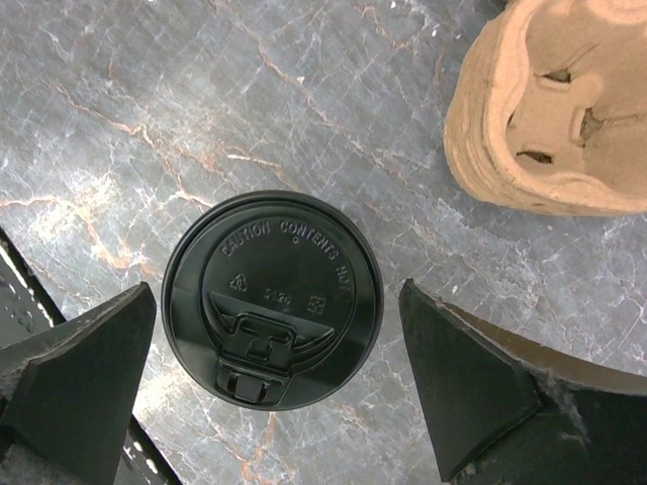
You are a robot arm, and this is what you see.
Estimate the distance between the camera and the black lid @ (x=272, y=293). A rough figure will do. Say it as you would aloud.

Seven inches

